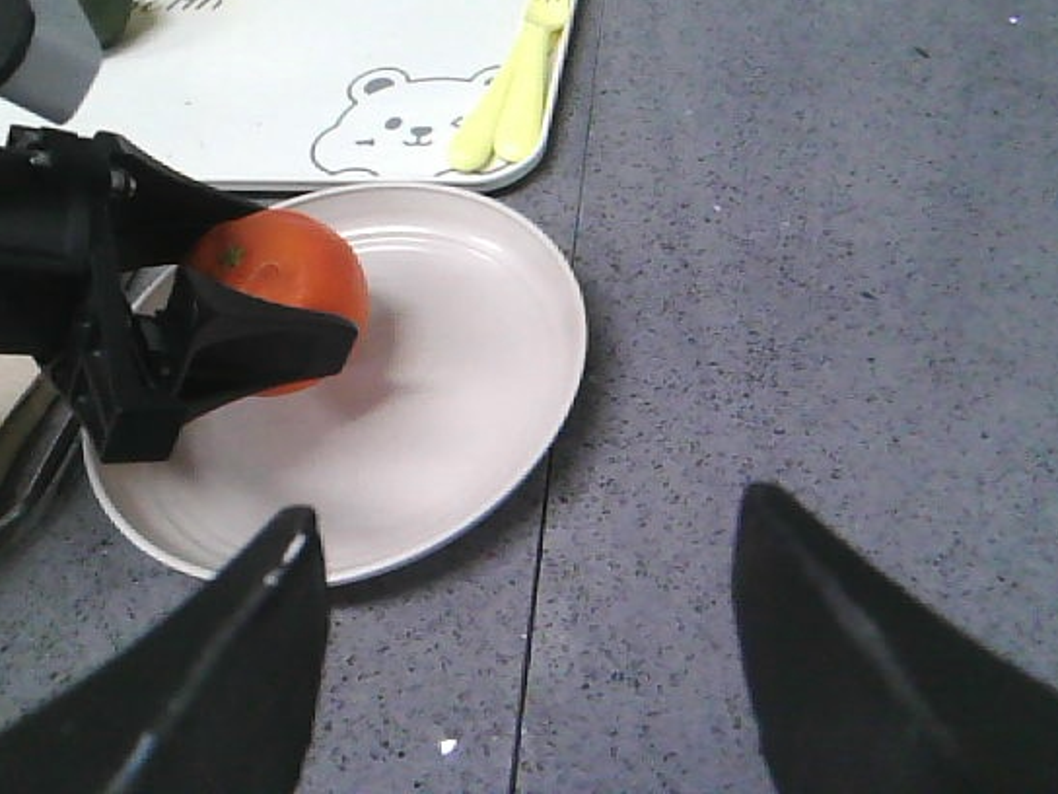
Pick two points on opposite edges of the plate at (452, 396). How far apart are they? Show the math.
Physical span ≈ 19.0 cm
Edges: (209, 577), (509, 211)
Span in the image = √((509 - 209)² + (577 - 211)²) = 473 px
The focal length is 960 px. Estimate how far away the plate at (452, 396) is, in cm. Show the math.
Distance = focal length · physical span / span in the image = 960 · 19.0 / 473 = 38.6 cm
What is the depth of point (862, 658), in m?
0.077
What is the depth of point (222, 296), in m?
0.294
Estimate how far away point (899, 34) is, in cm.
50.8
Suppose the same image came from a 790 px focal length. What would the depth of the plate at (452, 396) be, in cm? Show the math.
Distance = focal length · physical span / span in the image = 790 · 19.0 / 473 = 31.7 cm
